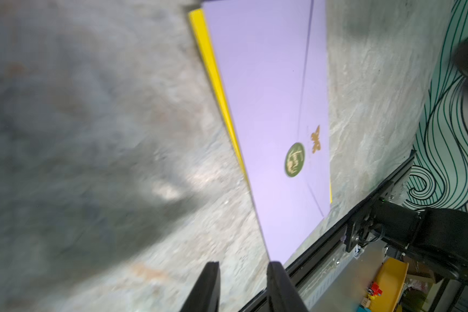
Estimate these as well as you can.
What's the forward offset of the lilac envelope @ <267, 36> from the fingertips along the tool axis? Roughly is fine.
around 0.08 meters

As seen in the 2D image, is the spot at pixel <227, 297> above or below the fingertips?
below

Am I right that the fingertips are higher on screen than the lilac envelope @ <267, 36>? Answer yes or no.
no

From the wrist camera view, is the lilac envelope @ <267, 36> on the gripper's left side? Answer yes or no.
no

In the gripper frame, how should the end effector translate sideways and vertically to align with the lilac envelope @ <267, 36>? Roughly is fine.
right: 0.02 meters, up: 0.10 meters

